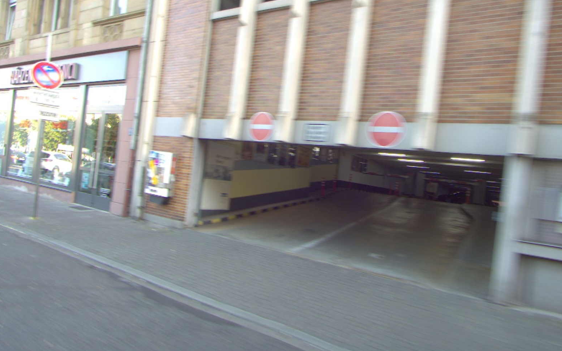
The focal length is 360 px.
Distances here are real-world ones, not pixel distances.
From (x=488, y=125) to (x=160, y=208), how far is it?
7.23m

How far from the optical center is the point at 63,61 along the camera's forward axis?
11609 millimetres

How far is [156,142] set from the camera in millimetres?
9102

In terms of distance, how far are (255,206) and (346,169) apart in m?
9.97

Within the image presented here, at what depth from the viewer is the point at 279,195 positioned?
12.7 m

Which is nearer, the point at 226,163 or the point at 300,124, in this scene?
the point at 300,124

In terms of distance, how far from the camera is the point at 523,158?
16.4 ft

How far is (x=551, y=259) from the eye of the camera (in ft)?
15.6

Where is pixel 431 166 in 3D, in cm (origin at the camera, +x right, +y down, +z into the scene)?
(1005, -55, 2373)

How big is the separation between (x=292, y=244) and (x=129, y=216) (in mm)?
4578

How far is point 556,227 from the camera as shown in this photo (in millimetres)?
5023

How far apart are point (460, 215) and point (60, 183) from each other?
45.7 feet

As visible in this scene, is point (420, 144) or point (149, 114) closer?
point (420, 144)

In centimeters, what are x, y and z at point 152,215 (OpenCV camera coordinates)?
(-327, 98, 897)

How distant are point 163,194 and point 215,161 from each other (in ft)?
6.09

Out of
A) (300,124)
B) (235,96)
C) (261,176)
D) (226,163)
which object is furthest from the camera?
(261,176)

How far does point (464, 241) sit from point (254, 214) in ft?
19.0

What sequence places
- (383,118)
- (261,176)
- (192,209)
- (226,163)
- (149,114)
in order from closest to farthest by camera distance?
(383,118), (192,209), (149,114), (226,163), (261,176)

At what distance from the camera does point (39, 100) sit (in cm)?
793

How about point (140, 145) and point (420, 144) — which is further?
point (140, 145)

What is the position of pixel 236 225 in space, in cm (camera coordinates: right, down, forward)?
(-117, 128, 930)

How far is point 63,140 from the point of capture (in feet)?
50.5

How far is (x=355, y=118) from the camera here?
6.31 m
